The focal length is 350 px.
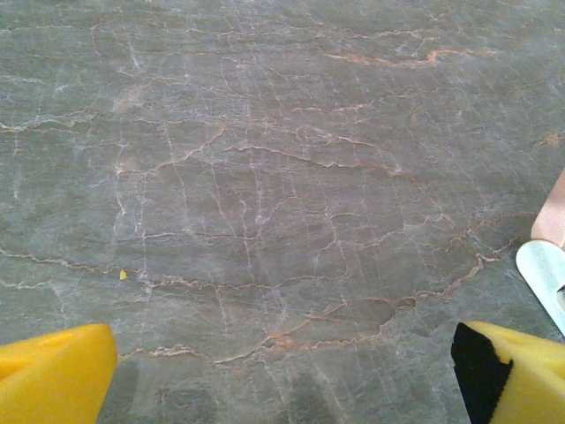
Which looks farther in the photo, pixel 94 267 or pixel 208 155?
pixel 208 155

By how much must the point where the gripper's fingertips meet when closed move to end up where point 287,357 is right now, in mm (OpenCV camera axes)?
(2, 23, 45)

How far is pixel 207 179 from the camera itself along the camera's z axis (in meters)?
0.17

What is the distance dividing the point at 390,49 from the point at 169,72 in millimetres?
176

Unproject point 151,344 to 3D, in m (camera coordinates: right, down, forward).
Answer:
(-0.047, 0.049, 0.129)

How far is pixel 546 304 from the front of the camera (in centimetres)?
18.2

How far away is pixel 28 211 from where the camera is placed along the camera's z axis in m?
0.14

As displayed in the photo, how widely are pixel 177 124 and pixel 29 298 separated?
104 millimetres

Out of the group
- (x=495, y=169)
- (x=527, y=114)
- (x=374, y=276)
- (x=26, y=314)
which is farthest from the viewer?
(x=527, y=114)

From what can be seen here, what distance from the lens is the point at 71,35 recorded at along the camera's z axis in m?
0.20

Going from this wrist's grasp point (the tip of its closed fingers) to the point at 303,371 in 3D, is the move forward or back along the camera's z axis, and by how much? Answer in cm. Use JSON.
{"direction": "forward", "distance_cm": 4.4}

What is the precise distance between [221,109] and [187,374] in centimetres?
13.8

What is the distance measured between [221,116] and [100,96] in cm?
6.3

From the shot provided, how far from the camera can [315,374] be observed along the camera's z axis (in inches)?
5.45

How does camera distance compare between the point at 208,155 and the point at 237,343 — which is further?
the point at 208,155

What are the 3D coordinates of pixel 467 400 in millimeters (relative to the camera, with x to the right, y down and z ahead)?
(49, 48, 88)

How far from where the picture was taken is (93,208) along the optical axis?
14.9 cm

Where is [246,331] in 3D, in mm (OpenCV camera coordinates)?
(-13, 48, 140)

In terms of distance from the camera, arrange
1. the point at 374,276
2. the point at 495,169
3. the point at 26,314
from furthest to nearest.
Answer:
the point at 495,169
the point at 374,276
the point at 26,314

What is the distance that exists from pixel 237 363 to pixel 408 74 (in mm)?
238

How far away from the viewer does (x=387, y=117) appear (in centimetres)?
23.1

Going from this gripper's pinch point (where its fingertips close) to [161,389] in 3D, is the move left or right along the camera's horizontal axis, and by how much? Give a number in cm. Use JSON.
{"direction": "left", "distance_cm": 4.3}

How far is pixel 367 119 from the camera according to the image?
22.5 cm

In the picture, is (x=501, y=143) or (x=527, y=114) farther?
(x=527, y=114)

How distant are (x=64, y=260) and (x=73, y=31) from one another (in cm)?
14.2

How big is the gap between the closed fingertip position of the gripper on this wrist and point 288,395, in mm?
52

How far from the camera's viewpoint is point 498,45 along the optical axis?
328mm
